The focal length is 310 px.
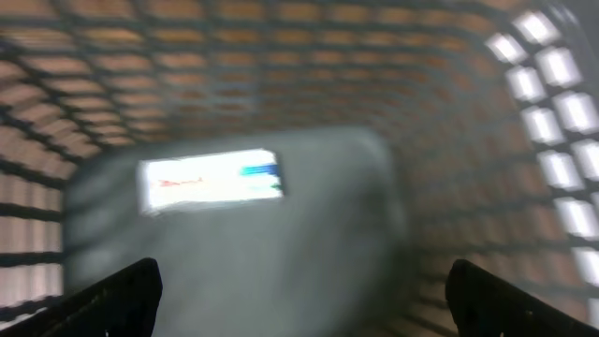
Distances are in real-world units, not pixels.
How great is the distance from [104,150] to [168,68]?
138mm

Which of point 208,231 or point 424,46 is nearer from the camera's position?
point 424,46

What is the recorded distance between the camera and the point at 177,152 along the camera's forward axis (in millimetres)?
321

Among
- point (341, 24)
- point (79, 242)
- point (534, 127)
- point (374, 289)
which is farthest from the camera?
point (374, 289)

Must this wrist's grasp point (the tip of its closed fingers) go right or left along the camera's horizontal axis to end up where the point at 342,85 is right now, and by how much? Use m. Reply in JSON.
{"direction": "right", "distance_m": 0.039}

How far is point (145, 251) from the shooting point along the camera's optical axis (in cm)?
29.2

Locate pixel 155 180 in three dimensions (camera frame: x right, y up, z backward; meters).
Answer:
(-0.138, -0.010, -0.288)

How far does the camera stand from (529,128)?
0.232 meters

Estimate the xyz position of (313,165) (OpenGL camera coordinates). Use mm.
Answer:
(14, 5, -362)

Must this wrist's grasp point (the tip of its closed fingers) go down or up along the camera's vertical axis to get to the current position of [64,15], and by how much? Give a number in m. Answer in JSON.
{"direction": "up", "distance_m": 0.114}

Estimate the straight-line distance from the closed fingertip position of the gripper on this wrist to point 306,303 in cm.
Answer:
24.5

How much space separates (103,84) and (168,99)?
0.046 metres

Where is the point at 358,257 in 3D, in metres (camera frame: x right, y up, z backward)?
(0.065, -0.101, -0.345)

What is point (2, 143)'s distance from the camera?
205 mm

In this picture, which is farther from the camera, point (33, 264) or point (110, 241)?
point (110, 241)

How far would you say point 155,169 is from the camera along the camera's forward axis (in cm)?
29.2

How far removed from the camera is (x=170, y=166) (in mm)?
295

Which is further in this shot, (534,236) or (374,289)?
(374,289)

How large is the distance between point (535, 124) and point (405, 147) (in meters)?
0.143

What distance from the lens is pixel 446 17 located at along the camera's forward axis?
22.2 centimetres

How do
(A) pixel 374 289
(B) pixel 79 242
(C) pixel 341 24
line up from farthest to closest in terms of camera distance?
(A) pixel 374 289
(B) pixel 79 242
(C) pixel 341 24

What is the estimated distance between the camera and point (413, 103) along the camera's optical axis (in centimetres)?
32.1

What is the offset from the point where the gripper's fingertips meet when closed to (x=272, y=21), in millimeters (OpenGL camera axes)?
(-17, 127, -96)

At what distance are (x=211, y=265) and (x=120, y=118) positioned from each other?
0.526 feet

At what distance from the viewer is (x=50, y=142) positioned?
24.4 cm

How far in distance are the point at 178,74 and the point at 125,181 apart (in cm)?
14.5

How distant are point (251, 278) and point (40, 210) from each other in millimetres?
191
